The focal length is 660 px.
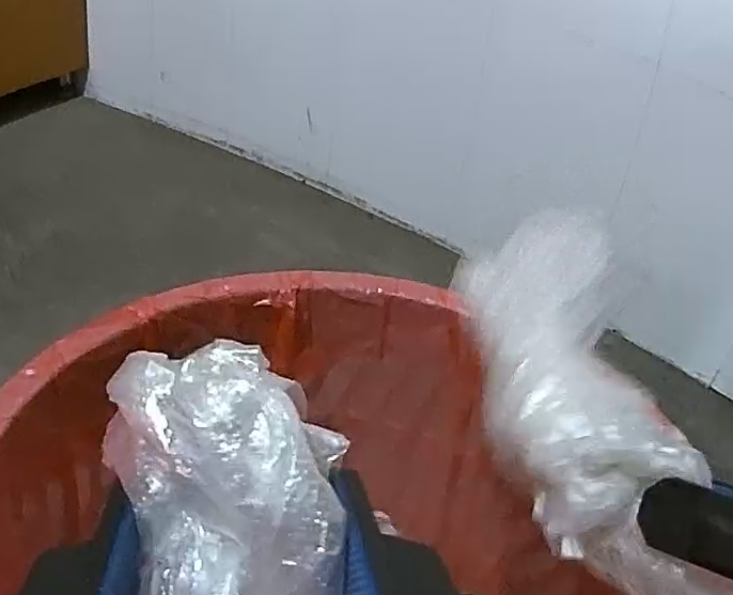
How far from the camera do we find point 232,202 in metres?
1.36

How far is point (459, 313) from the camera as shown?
29.3cm

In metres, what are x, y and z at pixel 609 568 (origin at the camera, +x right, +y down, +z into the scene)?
(0.067, 0.069, 0.156)

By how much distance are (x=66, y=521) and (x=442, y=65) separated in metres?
1.08

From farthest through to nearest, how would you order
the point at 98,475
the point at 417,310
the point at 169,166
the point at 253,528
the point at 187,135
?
1. the point at 187,135
2. the point at 169,166
3. the point at 417,310
4. the point at 98,475
5. the point at 253,528

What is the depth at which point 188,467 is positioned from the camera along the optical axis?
3.71 inches

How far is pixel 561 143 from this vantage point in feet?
3.57

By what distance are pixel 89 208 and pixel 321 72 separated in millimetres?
560

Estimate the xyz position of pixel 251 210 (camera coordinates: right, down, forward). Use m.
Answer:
(-0.236, -0.181, 1.348)

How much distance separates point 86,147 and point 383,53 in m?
0.78

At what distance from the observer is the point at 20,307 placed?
99.9 centimetres

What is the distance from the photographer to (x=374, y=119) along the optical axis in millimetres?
1282

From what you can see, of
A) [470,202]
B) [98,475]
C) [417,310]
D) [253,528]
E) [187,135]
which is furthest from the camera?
[187,135]

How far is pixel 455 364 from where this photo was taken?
304 mm

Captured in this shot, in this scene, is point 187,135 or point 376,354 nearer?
point 376,354

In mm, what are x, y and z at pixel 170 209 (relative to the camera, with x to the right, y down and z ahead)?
(-398, -183, 1303)

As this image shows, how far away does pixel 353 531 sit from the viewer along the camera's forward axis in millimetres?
99

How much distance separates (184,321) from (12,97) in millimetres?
1781

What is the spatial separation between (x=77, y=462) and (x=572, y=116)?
3.319ft

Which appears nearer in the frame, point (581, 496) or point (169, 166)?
point (581, 496)

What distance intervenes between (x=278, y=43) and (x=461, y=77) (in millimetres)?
425

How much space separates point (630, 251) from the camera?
3.599 feet

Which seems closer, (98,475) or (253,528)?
(253,528)
